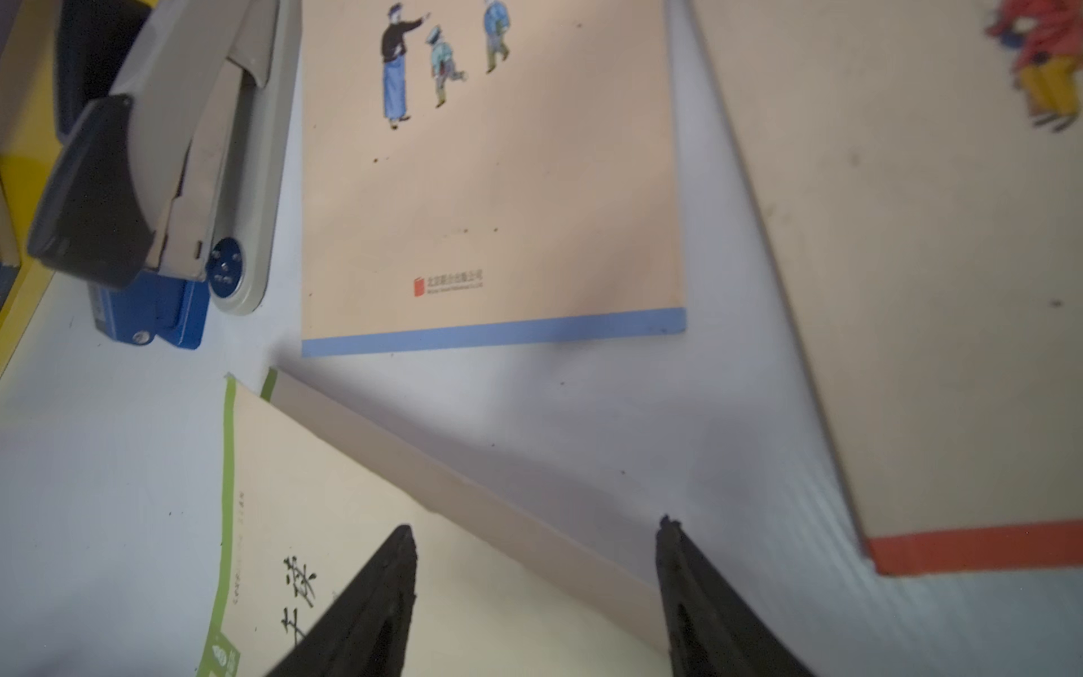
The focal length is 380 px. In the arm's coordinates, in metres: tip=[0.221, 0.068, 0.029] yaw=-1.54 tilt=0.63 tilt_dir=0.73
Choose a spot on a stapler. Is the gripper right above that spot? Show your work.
Stapler: pixel (155, 215)
Spot straight below the gripper: (568, 505)
Offset right in the picture ≈ -0.161 m
Offset up in the picture ≈ 0.093 m
Picture right, in the arm's axes = (cos(yaw), sin(yaw)) = (cos(-1.54), sin(-1.54)) = (0.031, -1.000)
Picture up, in the arm's axes = (-sin(yaw), cos(yaw)) = (1.000, 0.031)
Move = offset right × picture right + offset up × picture up = -0.161 × (0.031, -1.000) + 0.093 × (1.000, 0.031) = (0.088, 0.164) m
Target = tip + move = (0.221, 0.068) + (0.088, 0.164) = (0.309, 0.232) m
Length of the move = √(0.088² + 0.164²) = 0.186 m
Lined up (within 0.02 m)? 0.186 ≥ 0.02, so no
